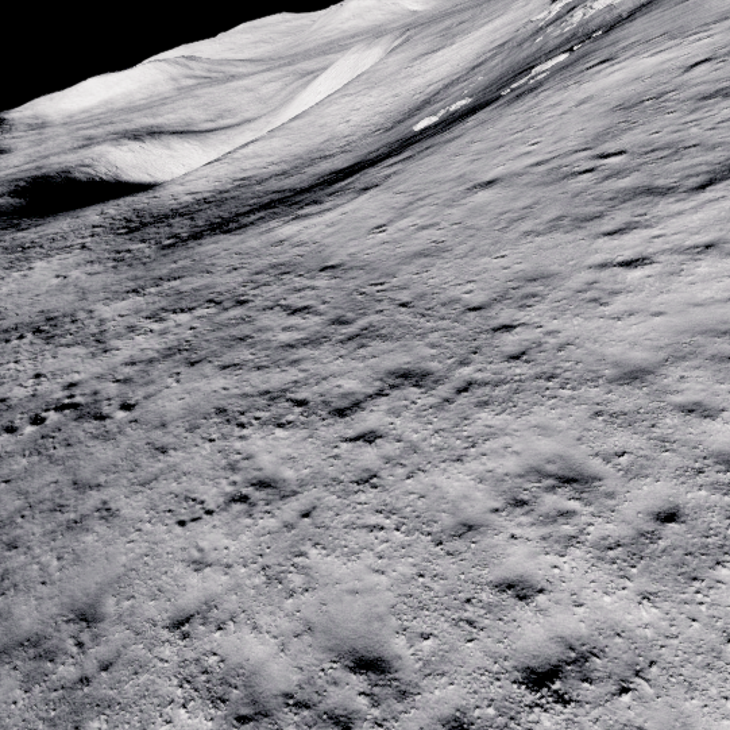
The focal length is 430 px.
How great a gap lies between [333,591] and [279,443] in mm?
3892

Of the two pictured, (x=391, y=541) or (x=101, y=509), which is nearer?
(x=391, y=541)

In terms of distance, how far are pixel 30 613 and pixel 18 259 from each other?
45413mm

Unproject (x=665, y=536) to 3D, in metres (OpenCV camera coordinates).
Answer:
(4.10, 2.34, 6.05)

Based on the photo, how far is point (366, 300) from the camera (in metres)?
13.7

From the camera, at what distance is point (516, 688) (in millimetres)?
5396

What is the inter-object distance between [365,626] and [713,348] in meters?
7.59

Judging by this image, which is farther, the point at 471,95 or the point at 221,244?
the point at 471,95

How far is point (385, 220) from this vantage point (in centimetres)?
1797

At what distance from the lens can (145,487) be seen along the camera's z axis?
34.5ft

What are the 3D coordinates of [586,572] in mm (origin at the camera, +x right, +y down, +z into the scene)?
(3040, 2857, 6071)

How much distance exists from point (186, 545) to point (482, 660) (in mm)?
5987

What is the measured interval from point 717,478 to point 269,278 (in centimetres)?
1596

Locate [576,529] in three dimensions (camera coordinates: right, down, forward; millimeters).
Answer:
(3128, 2431, 6516)

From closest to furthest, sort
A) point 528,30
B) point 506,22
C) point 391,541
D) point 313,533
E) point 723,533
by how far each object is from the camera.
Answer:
point 723,533 → point 391,541 → point 313,533 → point 528,30 → point 506,22

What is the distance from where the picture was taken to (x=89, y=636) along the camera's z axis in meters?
7.85

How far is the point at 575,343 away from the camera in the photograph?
30.0 ft

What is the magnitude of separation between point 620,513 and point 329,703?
4.90 m

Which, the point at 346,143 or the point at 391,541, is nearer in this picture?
the point at 391,541

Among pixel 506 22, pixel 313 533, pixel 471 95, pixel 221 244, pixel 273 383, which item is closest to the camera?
pixel 313 533

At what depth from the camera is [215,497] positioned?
31.2ft

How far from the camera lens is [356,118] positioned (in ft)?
165

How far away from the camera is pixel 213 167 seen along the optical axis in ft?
180
